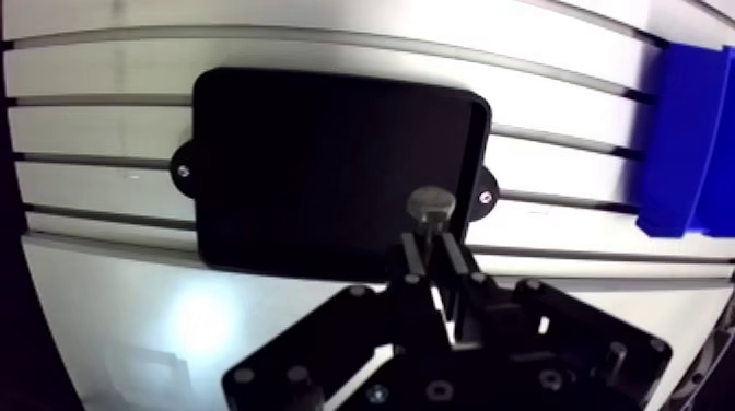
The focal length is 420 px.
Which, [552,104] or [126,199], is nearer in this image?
[552,104]

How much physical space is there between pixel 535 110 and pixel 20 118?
1.375ft

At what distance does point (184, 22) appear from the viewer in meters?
0.25

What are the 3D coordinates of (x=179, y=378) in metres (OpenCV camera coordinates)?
(-0.175, 0.172, 0.378)

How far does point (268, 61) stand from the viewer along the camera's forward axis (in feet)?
0.87

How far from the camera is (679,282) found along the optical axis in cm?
35.6

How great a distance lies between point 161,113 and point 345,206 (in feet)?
0.50

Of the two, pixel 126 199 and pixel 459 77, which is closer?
pixel 459 77

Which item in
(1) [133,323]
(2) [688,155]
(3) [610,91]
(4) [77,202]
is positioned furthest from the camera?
(1) [133,323]

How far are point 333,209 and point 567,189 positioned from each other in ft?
0.62

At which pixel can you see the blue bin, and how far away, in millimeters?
[684,142], 246 millimeters

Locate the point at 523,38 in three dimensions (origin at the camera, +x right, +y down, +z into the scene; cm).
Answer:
(12.1, -12.0, 26.0)

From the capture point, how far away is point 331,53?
0.27 m

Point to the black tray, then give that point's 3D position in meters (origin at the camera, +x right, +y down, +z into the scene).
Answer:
[305, 164], at (-0.031, -0.031, 0.285)

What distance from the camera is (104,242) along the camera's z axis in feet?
1.05

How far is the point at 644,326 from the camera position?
0.37 m

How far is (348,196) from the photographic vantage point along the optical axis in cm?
29.6

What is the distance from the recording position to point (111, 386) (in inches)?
15.24

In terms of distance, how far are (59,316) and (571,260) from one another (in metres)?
0.50
